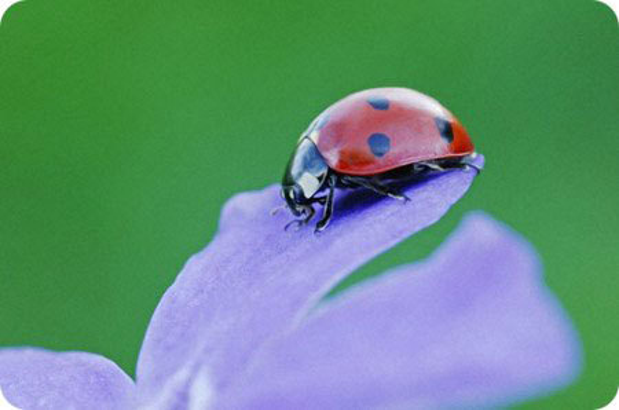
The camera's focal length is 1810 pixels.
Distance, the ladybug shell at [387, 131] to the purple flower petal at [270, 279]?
1.3 cm.

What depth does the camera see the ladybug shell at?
6.5 cm.

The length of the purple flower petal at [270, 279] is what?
1.2 cm.

